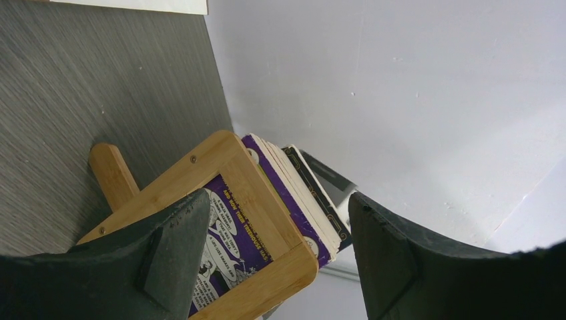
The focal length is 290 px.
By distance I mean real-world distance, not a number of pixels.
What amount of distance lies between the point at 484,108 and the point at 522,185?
20.5cm

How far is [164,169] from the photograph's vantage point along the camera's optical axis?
15.97 inches

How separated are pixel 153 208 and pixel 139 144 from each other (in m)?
0.12

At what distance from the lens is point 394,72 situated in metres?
0.44

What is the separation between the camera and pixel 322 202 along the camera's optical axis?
12.94 inches

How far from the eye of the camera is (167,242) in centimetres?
9.4

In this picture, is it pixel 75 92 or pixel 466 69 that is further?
pixel 466 69

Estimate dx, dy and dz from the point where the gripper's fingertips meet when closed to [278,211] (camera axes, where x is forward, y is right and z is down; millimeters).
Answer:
(85, -1, 22)

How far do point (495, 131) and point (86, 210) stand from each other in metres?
0.59

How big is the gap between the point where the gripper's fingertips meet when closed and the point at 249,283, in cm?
12.0

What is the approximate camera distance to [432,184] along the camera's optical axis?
595mm

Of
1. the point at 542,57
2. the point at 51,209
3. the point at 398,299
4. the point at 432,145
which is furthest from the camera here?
the point at 432,145

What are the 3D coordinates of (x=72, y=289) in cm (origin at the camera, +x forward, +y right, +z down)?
(5.3, -3.9, 2.4)

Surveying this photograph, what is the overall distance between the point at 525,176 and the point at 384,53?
35.8 centimetres

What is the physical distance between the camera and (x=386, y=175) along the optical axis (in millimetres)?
611

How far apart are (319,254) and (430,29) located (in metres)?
0.34

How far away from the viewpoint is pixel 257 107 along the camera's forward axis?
57.0 centimetres

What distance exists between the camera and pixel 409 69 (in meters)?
0.43

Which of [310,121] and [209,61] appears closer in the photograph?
[209,61]

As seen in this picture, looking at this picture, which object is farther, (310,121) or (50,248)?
(310,121)

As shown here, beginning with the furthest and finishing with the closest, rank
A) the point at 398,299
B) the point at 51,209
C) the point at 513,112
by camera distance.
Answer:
1. the point at 513,112
2. the point at 51,209
3. the point at 398,299

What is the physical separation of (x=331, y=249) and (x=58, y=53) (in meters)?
0.29

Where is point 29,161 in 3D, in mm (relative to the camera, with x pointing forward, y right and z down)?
(237, -210, -1)

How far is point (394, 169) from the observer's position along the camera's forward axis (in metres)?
0.59

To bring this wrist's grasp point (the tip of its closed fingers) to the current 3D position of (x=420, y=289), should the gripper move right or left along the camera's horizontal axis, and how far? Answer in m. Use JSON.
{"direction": "right", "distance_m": 0.037}

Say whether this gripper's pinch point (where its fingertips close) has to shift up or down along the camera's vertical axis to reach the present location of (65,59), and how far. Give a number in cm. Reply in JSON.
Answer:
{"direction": "up", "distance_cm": 10.8}

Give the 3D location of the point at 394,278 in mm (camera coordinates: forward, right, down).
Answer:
(87, 34, 35)
